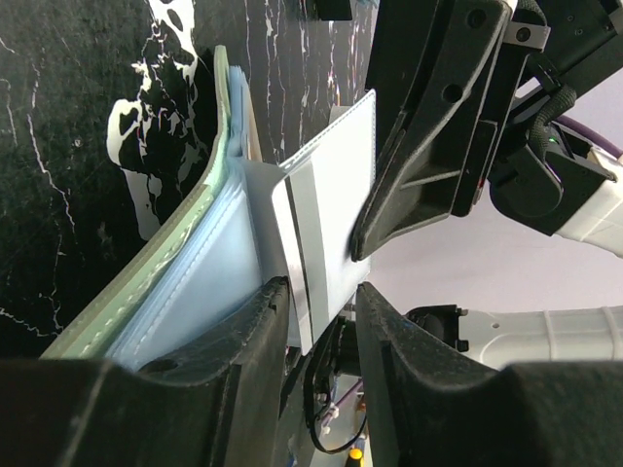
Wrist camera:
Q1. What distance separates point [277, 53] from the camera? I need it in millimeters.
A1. ~249 millimeters

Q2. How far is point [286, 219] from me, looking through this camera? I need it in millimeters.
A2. ~131 millimeters

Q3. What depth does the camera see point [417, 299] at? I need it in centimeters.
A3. ~75.9 centimeters

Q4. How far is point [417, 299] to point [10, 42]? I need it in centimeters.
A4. ~73.2 centimeters

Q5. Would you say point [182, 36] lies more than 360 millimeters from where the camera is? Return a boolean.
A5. false

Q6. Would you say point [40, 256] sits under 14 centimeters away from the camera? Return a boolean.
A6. true

